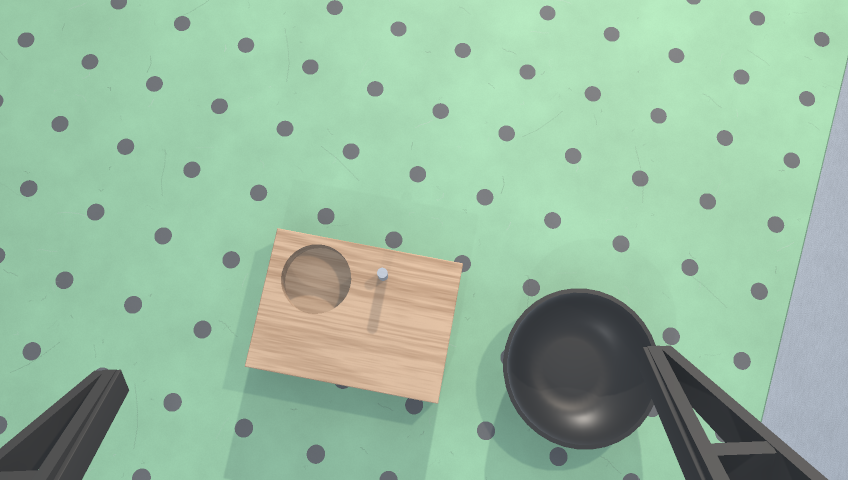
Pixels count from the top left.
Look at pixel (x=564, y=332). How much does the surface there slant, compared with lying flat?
1°.

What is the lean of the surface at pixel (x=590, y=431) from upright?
35°.

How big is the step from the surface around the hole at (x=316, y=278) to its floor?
15 millimeters.

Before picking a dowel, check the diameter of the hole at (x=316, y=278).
48 millimeters.

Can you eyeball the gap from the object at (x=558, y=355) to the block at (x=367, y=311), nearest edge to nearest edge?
38 millimeters.

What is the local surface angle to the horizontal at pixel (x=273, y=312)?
0°.

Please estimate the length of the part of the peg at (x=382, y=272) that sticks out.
16 millimeters.

